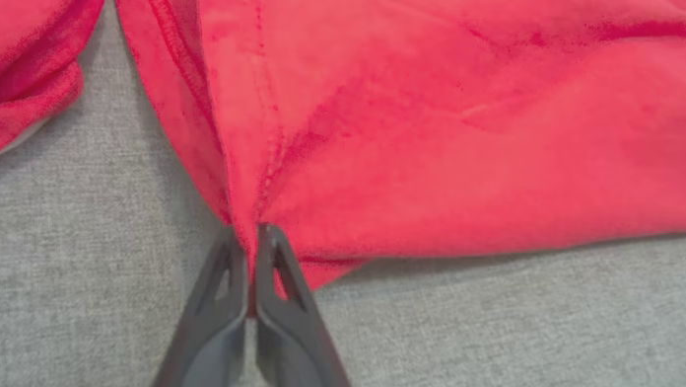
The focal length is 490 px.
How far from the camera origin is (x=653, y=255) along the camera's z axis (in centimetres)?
20.4

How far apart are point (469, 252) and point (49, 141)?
0.132 metres

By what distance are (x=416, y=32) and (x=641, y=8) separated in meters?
0.121

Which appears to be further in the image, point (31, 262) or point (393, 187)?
point (393, 187)

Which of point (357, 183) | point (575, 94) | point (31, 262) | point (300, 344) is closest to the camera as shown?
point (300, 344)

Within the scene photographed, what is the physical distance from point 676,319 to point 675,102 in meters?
0.084

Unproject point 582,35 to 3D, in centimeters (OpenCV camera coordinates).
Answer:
(9.2, -6.2, 21.4)

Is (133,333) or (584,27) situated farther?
(584,27)

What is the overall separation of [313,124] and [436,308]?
6.6 cm

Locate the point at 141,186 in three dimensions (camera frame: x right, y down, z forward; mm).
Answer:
(-57, -2, 131)

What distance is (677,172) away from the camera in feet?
0.705

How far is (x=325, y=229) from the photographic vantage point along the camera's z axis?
0.446ft

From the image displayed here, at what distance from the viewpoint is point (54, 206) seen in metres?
0.117

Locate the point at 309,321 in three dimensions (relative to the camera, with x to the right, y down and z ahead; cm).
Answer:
(-0.5, 2.1, 7.9)

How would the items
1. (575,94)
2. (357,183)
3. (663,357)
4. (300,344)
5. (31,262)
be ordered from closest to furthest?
(300,344), (31,262), (357,183), (663,357), (575,94)

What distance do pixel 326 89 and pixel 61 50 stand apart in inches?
2.94

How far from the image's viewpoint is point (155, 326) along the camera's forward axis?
115 millimetres

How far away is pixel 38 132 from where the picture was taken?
12.4 centimetres

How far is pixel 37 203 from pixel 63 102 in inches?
1.13

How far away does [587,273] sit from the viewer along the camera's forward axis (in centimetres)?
18.5

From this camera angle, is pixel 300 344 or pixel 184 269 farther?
pixel 184 269

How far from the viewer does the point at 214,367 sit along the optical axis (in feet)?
0.218

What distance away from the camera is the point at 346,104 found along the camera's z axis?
0.151m
